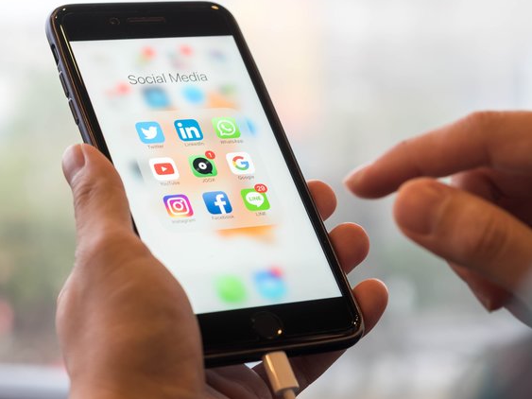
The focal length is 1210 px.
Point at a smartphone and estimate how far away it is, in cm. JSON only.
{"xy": [205, 172], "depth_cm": 44.5}
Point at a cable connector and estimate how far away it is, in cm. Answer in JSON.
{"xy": [282, 377], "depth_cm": 39.7}
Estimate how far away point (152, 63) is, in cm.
46.2
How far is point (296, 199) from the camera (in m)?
0.456
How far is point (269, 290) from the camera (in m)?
0.426
